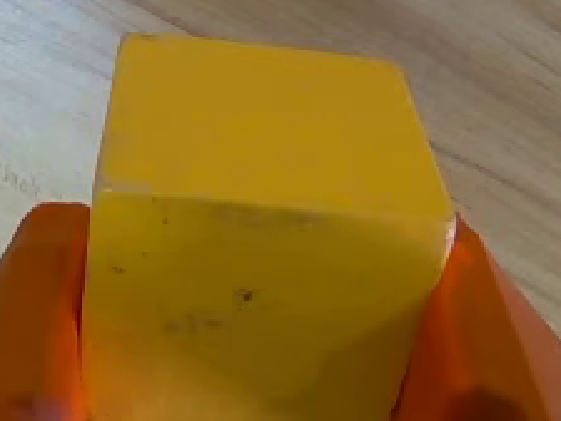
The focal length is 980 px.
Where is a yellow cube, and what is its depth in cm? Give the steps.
Location: (273, 212)
Opposite edges: (90, 233), (439, 272)
Span in pixels = √((439 − 90)² + (272 − 233)²) = 351 px
Real span ≈ 4.4 cm
Distance from the camera = focal length × real span ÷ span in pixels = 980 × 4.4 ÷ 351 = 12.3 cm
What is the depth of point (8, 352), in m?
0.112
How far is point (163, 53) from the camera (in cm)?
14.8
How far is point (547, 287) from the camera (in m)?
0.247
